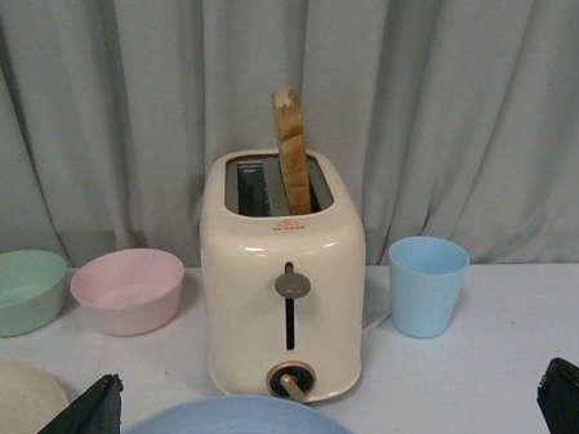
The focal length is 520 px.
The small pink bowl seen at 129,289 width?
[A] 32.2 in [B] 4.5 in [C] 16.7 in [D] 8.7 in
[B]
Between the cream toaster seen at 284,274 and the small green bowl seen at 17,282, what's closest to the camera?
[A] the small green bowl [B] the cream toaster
[B]
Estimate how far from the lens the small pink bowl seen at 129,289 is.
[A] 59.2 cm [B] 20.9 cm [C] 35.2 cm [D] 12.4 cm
[A]
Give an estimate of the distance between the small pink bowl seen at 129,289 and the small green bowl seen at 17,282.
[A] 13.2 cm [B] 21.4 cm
[A]
